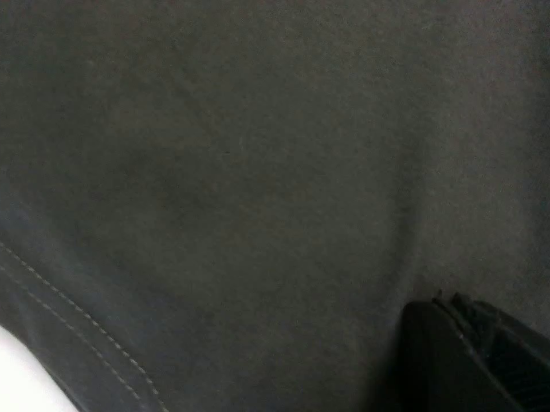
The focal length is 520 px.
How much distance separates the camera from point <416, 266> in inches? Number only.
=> 4.9
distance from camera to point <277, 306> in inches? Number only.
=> 4.9
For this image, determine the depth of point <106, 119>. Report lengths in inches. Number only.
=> 5.0
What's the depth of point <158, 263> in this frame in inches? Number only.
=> 4.9
